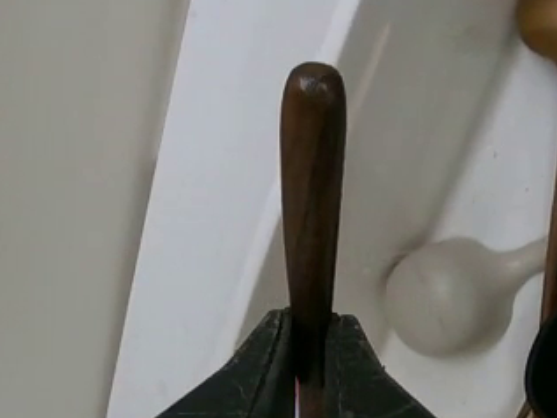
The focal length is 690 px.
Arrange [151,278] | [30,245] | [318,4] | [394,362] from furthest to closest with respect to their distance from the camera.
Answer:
[151,278], [30,245], [318,4], [394,362]

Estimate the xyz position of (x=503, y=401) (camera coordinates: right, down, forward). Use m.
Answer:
(0.087, 0.074, 0.254)

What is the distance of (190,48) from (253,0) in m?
0.051

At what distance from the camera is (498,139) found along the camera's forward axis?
0.251 meters

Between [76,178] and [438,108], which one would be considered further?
[76,178]

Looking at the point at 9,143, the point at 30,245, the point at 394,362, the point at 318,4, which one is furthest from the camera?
the point at 30,245

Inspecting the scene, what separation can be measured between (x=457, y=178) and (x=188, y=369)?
0.205 m

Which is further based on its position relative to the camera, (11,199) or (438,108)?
(11,199)

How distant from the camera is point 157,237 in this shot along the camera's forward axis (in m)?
0.403

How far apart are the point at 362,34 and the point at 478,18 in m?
0.057

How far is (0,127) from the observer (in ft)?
1.098

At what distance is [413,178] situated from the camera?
25.5 cm

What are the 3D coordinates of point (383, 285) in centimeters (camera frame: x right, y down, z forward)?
(4.1, 3.0, 26.5)

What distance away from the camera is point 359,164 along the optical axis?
0.227 m

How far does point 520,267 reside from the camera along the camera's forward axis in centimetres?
24.3

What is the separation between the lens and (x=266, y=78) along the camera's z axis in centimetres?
33.7

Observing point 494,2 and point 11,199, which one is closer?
point 494,2

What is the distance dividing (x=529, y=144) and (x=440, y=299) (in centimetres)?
6.4

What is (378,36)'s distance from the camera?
0.199 m

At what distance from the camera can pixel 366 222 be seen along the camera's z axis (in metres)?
0.252

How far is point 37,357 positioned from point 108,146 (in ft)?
0.423

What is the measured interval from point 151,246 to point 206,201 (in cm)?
5.6

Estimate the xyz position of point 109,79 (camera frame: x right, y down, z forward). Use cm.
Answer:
(-8.6, -6.6, 36.6)
